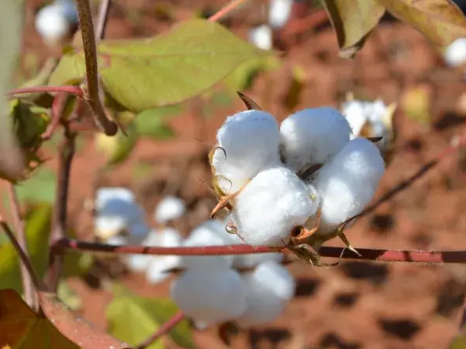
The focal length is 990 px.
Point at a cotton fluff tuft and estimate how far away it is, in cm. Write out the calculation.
Pixel: (348, 182)
Edge pixels: (320, 233), (370, 142)
Apparent size = √((370 - 320)² + (233 - 142)²) = 104 px
Real size ≈ 4.0 cm
Distance from the camera = focal length · real size / apparent size = 990 · 4.0 / 104 = 38.1 cm
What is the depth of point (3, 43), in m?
0.24
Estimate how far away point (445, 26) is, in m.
0.41
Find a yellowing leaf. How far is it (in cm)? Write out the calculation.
Pixel: (162, 65)
Edge pixels: (49, 82), (269, 52)
Apparent size = √((269 - 49)² + (82 - 52)²) = 222 px
Real size ≈ 10.1 cm
Distance from the camera = focal length · real size / apparent size = 990 · 10.1 / 222 = 45.0 cm
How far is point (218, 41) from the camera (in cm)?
45.7
